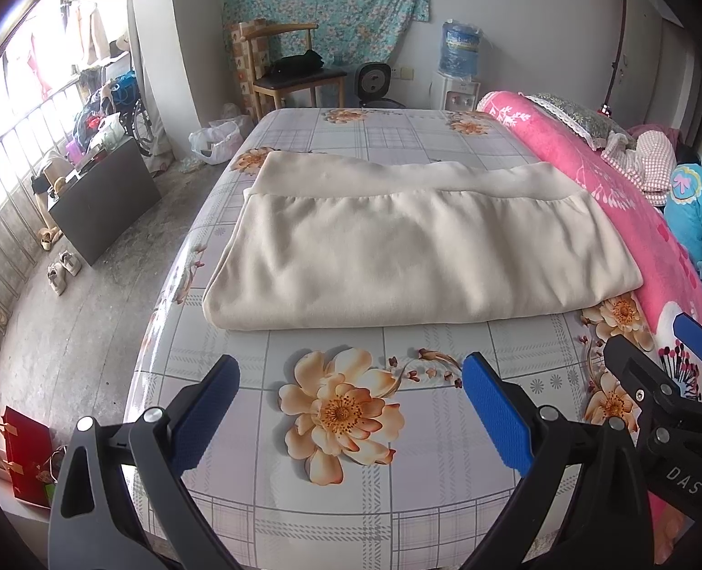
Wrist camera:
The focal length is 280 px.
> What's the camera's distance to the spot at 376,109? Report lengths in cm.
About 57.7 centimetres from the camera.
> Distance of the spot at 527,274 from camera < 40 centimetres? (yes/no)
Yes
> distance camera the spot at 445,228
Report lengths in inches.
The camera is 9.8 inches from the spot at 445,228.
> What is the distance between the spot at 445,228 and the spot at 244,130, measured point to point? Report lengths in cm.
About 158.6 centimetres, straight-line.
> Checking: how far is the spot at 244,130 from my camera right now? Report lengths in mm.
Maybe 1379 millimetres.
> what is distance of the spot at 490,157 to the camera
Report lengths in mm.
Roughly 424 millimetres.
